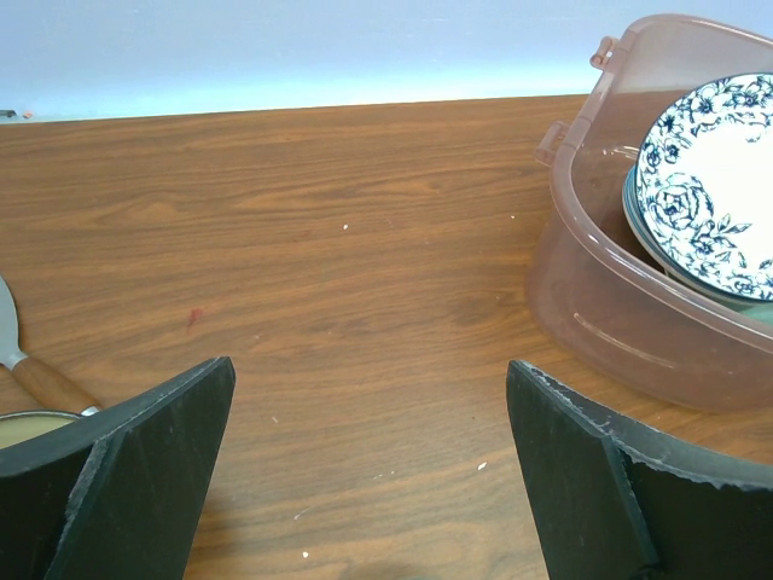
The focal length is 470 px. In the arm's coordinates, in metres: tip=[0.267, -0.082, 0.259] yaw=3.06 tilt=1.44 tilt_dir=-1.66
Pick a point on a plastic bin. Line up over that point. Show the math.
Plastic bin: pixel (656, 335)
Going straight down, the gripper lands at: (354, 512)
Offset right in the picture ≈ 0.225 m
Offset up in the picture ≈ 0.112 m
Picture right, in the arm's axes = (cos(yaw), sin(yaw)) = (cos(3.06), sin(3.06)) = (-0.997, 0.082)
Picture up, in the arm's axes = (-sin(yaw), cos(yaw)) = (-0.082, -0.997)
Move = offset right · picture right + offset up · picture up = 0.225 · (-0.997, 0.082) + 0.112 · (-0.082, -0.997) = (-0.234, -0.093) m
New position = tip + move = (0.267, -0.082) + (-0.234, -0.093) = (0.033, -0.175) m
Distance to move = √((-0.234)² + (-0.093)²) = 0.252 m
Lined up before moving (within 0.02 m)? 0.252 ≥ 0.02, so no
